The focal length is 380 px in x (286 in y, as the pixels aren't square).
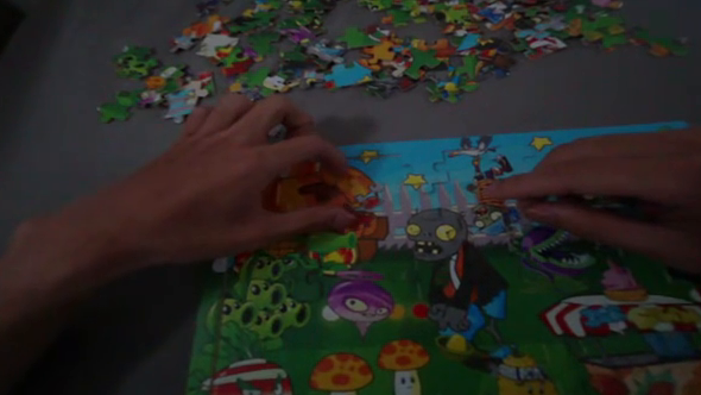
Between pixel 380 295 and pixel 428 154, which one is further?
pixel 428 154

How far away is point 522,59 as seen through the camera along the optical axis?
0.841ft

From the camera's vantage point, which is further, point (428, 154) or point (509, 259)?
point (428, 154)

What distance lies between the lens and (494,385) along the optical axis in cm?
19.8

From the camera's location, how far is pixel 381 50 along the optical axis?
27.2cm

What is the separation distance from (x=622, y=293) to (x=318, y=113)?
22.4 cm

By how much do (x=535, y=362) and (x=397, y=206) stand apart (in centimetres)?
11.6

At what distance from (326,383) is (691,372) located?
0.164 m

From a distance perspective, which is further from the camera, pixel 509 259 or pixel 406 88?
pixel 406 88

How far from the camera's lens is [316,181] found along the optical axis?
0.248 meters

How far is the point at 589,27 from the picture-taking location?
0.820 feet

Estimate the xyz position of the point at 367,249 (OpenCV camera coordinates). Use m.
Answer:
(0.010, 0.038, 0.229)

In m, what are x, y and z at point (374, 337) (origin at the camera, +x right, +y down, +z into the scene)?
(0.012, 0.091, 0.213)

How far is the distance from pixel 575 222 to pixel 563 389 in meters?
0.102

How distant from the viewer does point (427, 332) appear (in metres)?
0.210

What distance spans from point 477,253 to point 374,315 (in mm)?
70

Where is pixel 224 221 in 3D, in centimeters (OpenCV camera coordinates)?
(-5.9, 1.4, 18.6)

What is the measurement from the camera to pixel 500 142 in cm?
23.9

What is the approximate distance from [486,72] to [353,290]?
211mm

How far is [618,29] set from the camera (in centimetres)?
24.9

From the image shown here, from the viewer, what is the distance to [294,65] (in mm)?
278
